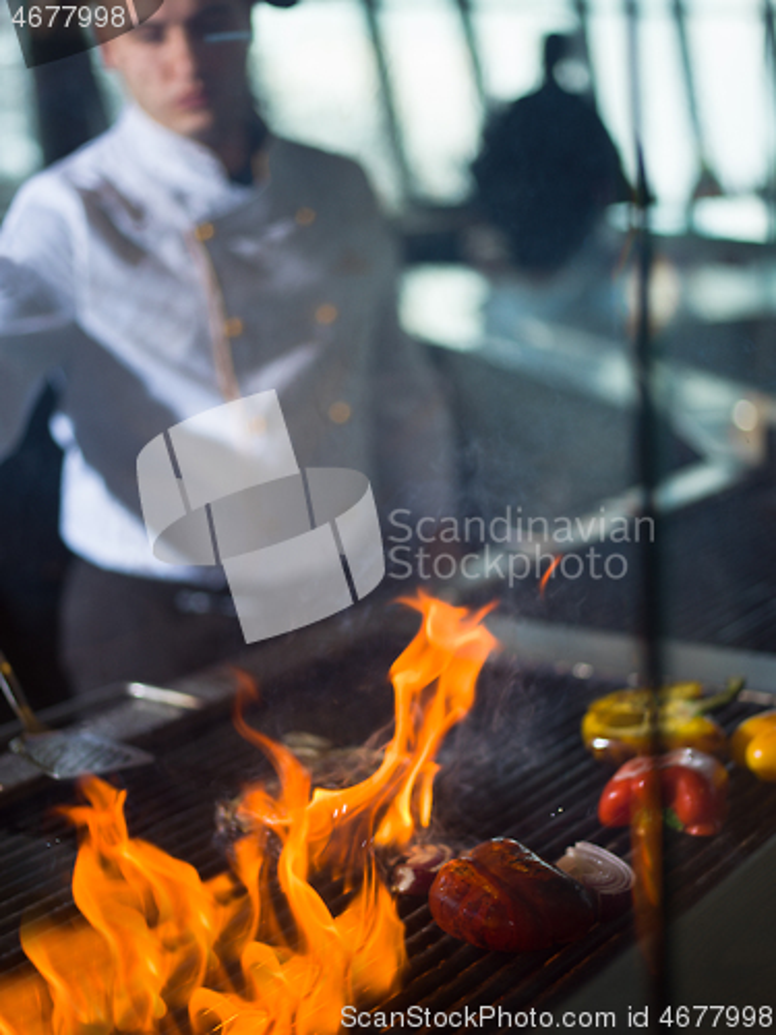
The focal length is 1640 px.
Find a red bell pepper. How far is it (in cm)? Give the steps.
Pixel: (677, 789)
Edges: (601, 795), (727, 789)
Size in pixels = √((727 - 601)² + (795 - 789)²) = 126 px
Actual size ≈ 8.1 cm
Depth = focal length × actual size / size in pixels = 1640 × 8.1 / 126 = 105.4 cm
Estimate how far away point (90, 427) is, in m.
1.625
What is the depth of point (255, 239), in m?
1.596
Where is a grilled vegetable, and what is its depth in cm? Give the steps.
Pixel: (510, 899)
Edges: (431, 886), (594, 913)
Size in pixels = √((594 - 431)² + (913 - 886)²) = 165 px
Actual size ≈ 9.6 cm
Depth = focal length × actual size / size in pixels = 1640 × 9.6 / 165 = 95.4 cm
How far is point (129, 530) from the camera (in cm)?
163.2
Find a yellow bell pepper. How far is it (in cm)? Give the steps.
Pixel: (675, 721)
Edges: (582, 731), (739, 690)
Size in pixels = √((739 - 582)² + (731 - 690)²) = 162 px
Actual size ≈ 11.3 cm
Depth = focal length × actual size / size in pixels = 1640 × 11.3 / 162 = 114.4 cm
